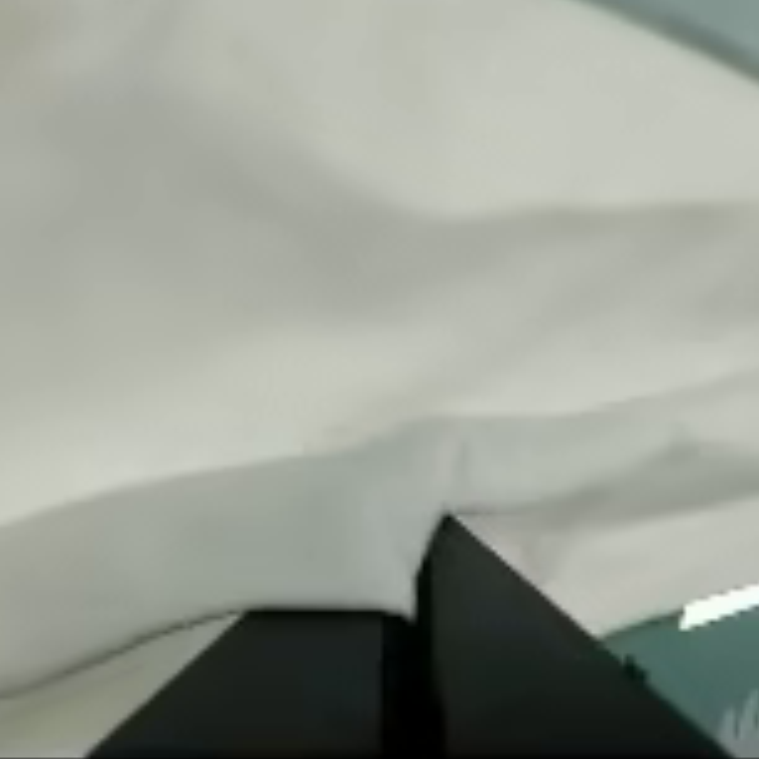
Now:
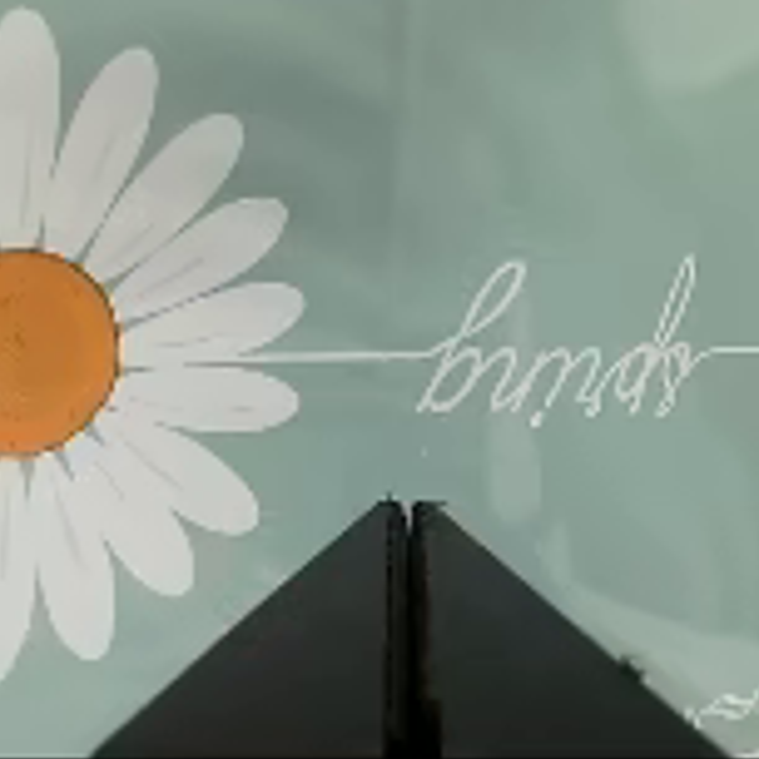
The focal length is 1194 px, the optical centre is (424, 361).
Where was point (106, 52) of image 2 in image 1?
out of view
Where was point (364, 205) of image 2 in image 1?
out of view
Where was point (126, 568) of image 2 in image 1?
out of view
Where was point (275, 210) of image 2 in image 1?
out of view
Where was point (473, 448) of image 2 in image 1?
out of view
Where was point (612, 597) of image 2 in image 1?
out of view
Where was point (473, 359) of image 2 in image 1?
out of view
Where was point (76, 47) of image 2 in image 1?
out of view
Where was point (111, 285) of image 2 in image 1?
out of view
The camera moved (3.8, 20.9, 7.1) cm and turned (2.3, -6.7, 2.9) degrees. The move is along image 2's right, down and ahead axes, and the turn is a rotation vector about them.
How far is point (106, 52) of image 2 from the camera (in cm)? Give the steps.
Same point in image 1: out of view, so can't triangulate
Depth ≈ 21.6 cm
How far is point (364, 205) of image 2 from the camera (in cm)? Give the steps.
Same point in image 1: out of view, so can't triangulate
Depth ≈ 25.6 cm
